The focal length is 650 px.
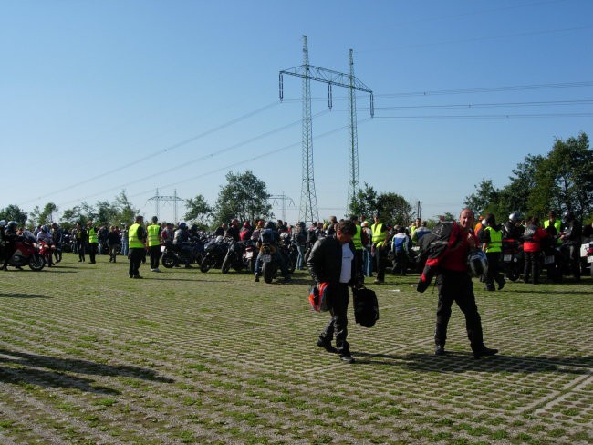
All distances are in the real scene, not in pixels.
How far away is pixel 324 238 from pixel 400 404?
2.61m

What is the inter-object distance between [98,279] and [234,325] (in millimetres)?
9840

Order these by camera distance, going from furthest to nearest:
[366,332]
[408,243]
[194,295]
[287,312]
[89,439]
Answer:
[408,243] > [194,295] > [287,312] > [366,332] > [89,439]

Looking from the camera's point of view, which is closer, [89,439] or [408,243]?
[89,439]

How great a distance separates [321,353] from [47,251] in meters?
19.0

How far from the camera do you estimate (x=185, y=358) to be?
7.34 metres

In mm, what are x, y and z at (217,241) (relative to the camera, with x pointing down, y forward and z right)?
(606, 20984, -2558)

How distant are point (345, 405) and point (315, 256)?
239 cm

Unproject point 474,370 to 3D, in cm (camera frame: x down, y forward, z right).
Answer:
(155, 679, 187)

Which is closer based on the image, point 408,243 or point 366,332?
point 366,332

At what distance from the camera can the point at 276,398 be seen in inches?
222

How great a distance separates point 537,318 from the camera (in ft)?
34.4

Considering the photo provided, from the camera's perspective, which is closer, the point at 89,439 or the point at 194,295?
the point at 89,439

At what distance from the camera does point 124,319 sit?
1040cm

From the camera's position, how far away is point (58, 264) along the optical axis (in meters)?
26.6

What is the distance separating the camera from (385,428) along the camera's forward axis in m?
4.84

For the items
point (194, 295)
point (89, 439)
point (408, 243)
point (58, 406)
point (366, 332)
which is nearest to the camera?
point (89, 439)

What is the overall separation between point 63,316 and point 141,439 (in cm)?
665

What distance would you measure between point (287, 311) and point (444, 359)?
445 centimetres

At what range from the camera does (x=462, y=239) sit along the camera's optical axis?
7699mm

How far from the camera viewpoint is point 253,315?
430 inches

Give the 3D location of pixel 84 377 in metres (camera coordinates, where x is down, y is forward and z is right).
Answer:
(1.54, 6.39, -2.09)

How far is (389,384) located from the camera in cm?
620
